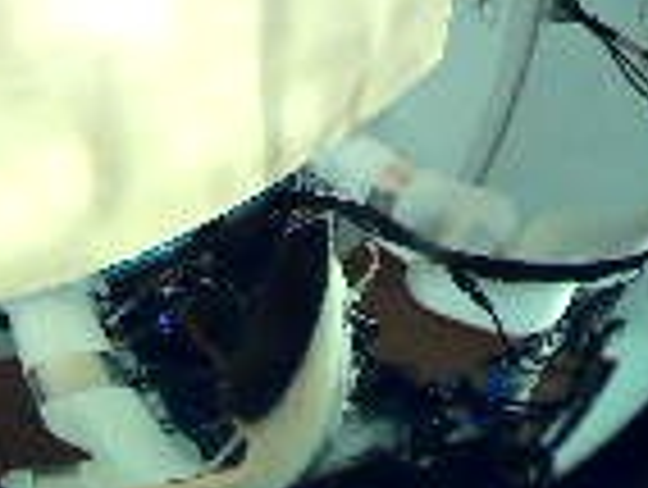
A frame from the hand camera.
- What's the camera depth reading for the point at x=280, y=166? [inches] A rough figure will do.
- 18in
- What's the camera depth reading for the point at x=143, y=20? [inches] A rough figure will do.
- 7in
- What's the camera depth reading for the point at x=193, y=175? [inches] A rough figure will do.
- 14in
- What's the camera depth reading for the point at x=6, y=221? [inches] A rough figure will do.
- 9in
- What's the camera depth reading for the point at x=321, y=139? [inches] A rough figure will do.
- 20in
